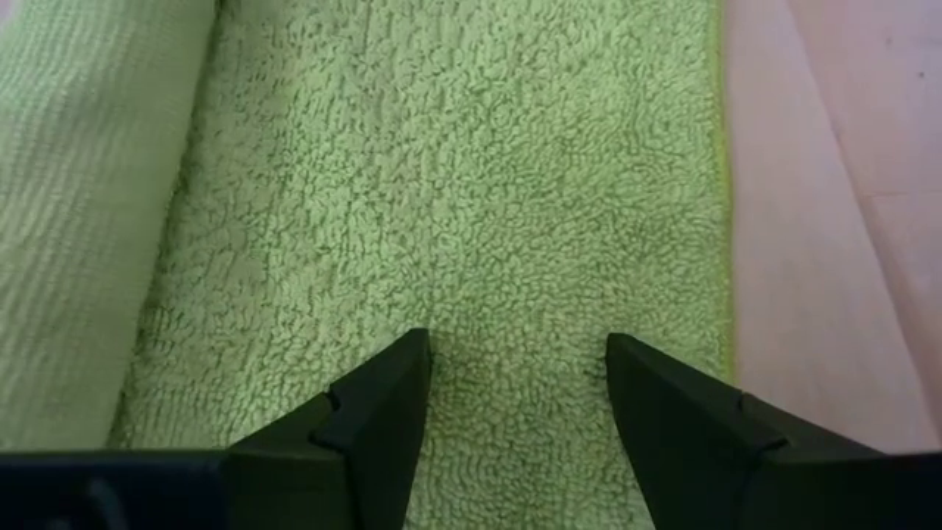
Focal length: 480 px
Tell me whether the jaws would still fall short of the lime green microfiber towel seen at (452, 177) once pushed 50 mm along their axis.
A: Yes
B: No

B

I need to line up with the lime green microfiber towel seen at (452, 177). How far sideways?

Left: 16 mm.

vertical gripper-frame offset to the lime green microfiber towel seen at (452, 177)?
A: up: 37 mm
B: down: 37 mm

A

